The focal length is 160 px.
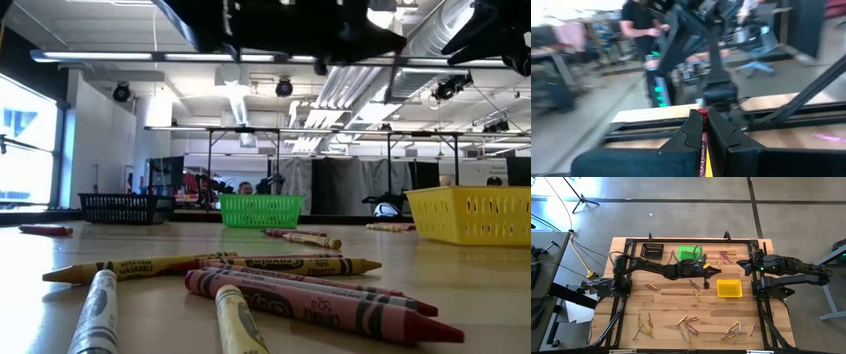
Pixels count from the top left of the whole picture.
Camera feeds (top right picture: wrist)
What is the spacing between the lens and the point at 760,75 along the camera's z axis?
298.4cm

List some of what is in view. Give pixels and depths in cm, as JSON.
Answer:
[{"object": "red crayon", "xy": [704, 113], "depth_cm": 9.7}]

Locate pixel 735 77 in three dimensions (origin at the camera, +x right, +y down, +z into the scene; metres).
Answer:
(0.877, -0.226, 3.038)

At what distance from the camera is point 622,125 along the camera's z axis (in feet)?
1.770

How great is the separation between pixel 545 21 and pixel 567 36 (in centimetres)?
48.7

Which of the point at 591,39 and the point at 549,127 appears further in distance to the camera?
the point at 591,39

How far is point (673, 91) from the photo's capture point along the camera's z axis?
2164mm

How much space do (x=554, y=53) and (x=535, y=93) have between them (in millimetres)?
994

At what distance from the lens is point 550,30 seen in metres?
3.479

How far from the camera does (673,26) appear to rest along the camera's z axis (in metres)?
0.198

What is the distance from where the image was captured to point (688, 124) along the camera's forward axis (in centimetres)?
7.9

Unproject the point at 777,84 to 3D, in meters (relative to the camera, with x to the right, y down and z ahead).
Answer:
(1.385, -0.079, 2.512)

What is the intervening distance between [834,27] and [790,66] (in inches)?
122.83

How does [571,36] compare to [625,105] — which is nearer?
[625,105]

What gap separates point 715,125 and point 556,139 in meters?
2.826

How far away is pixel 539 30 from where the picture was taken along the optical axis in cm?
331.4

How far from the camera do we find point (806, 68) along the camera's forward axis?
9.423 ft

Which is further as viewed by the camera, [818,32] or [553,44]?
[553,44]
